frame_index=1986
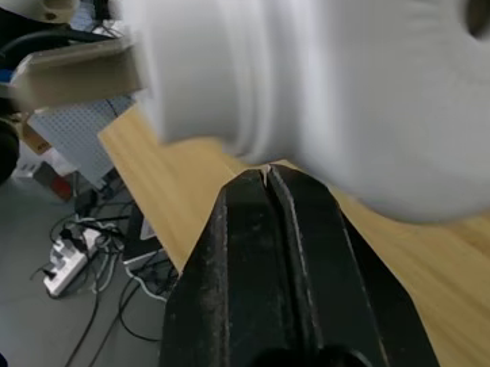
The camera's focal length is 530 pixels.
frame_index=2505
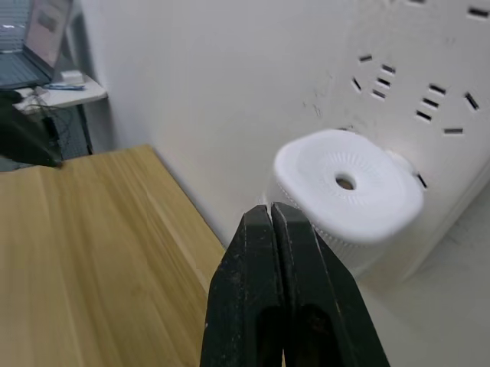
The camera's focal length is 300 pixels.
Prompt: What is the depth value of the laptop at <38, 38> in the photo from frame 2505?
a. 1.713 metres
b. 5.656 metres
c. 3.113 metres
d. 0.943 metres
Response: d.

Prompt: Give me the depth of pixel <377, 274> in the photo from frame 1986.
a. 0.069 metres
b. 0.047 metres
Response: a.

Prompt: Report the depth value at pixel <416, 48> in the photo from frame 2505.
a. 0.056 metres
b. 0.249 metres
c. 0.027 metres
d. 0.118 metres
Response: d.

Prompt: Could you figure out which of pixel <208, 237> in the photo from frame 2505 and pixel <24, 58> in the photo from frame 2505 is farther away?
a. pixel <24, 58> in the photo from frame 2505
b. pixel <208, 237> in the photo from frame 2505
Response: a.

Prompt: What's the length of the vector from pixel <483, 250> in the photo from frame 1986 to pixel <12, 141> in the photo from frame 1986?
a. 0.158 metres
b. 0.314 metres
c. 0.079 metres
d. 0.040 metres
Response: b.

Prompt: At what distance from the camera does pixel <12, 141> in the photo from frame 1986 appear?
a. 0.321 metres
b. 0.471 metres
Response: a.

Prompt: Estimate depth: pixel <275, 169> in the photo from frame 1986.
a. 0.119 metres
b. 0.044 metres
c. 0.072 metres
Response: c.

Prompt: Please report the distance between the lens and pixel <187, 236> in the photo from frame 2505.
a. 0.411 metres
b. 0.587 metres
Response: a.

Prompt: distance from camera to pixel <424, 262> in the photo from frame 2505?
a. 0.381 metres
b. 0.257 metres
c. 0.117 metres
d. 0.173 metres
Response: d.

